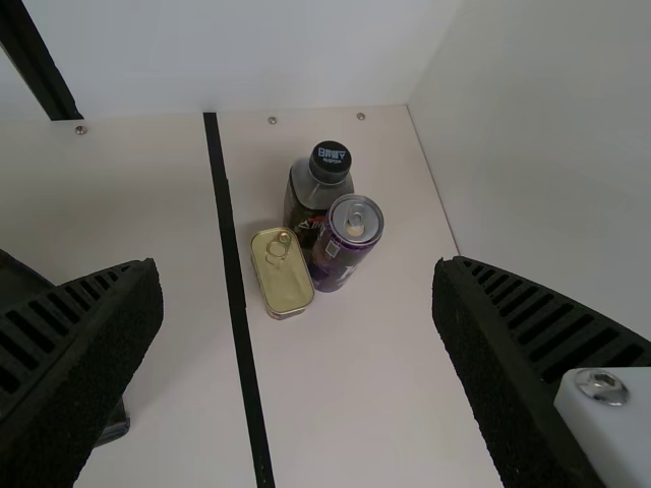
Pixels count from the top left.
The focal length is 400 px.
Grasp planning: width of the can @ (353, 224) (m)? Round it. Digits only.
0.05
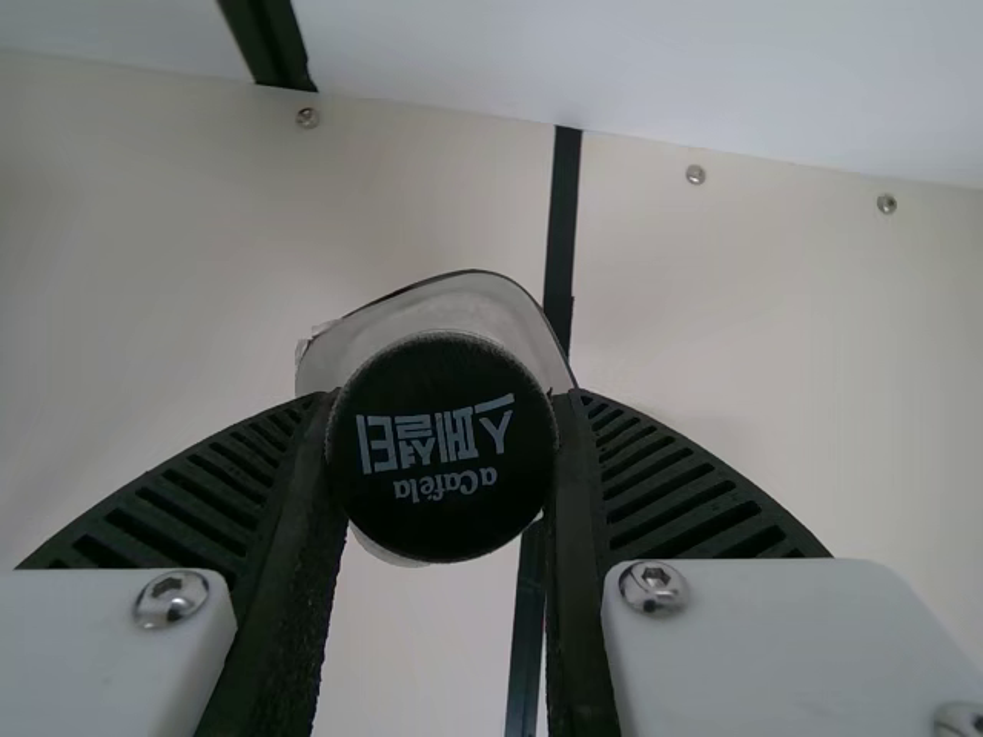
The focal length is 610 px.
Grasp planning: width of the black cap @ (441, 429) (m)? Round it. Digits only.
0.04
